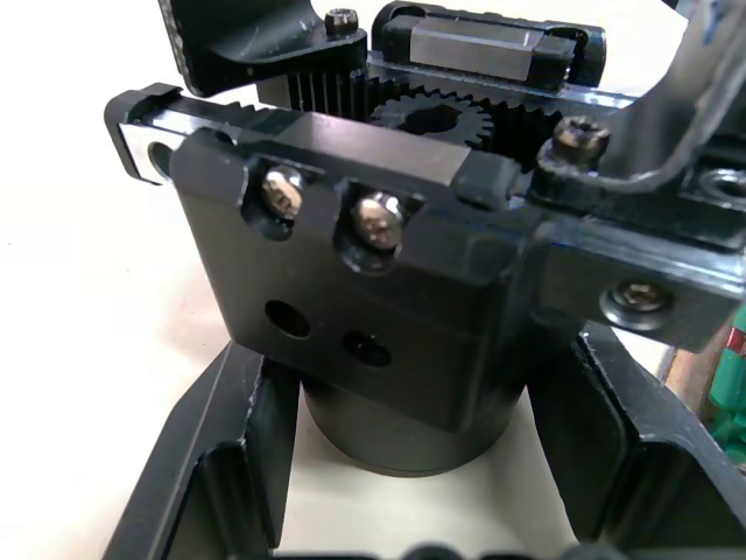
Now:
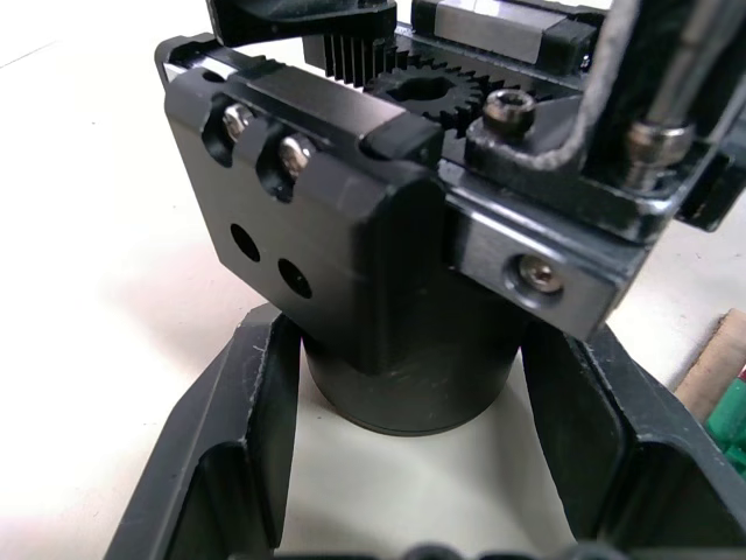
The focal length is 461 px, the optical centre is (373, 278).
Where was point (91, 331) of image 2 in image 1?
[60, 448]
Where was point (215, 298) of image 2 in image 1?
[200, 370]
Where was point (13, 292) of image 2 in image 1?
out of view
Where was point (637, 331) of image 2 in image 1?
hidden
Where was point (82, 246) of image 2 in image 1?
[10, 349]
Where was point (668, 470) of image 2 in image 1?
on the gripper
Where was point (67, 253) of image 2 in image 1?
out of view
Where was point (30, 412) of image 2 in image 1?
out of view
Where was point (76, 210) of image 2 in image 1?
out of view
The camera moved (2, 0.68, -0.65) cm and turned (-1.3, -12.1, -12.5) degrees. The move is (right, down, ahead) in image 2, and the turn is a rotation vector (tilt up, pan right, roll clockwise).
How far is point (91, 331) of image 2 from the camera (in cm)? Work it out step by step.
Match in image 1: (60, 448)
Lens distortion: small
With the camera's turn undone = (60, 448) rotated by (1.3, 12.1, 12.5) degrees = (163, 365)
Disparity in x = 163 − 91 = 72 px
Pixels from centre = 163 − 373 = -210 px
Depth = (focal length × move right − pixels from centre × move ahead) ÷ disparity = (461 × 2 − (-210) × (-0.65)) ÷ 72 = (922 − 136.5) ÷ 72 = 785.5 ÷ 72 = 10.9 cm
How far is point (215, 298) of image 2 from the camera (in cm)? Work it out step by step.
Match in image 1: (200, 370)
Lens distortion: small
With the camera's turn undone = (200, 370) rotated by (1.3, 12.1, 12.5) degrees = (291, 327)
Disparity in x = 291 − 215 = 76 px
Pixels from centre = 291 − 373 = -82 px
Depth = (focal length × move right − pixels from centre × move ahead) ÷ disparity = (461 × 2 − (-82) × (-0.65)) ÷ 76 = (922 − 53.3) ÷ 76 = 868.7 ÷ 76 = 11.4 cm
